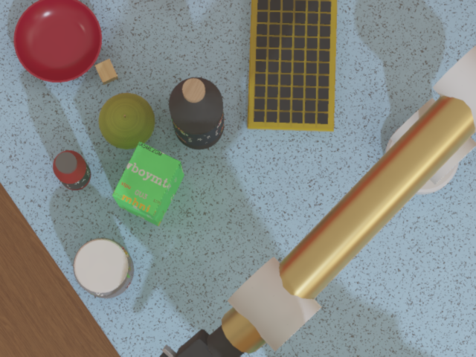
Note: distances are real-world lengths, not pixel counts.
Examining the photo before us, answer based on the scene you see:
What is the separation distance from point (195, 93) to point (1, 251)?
1303 millimetres

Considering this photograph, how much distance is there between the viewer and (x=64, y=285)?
11.388 feet

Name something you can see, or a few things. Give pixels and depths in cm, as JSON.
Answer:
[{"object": "bowl", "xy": [57, 39], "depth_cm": 258.7}, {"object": "box", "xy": [149, 184], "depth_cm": 240.5}]

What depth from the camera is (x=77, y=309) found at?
11.369 ft

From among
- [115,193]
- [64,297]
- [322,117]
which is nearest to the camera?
[115,193]

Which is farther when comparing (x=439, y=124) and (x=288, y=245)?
(x=288, y=245)

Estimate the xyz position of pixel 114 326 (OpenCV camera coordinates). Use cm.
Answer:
(-18.2, 21.9, 253.7)

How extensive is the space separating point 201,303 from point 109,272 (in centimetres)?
16.9

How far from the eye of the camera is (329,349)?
8.309 feet

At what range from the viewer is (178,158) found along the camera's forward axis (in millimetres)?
2568

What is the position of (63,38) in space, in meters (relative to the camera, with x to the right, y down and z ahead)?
(-0.263, -0.212, 2.588)

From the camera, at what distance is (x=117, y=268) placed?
2445mm

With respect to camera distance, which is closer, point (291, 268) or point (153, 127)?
point (291, 268)

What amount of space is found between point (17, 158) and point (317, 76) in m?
0.467

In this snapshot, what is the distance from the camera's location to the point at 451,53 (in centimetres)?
258.8

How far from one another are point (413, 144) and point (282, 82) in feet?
1.428

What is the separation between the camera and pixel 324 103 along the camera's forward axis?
100.85 inches

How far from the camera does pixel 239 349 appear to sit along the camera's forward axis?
2225 mm
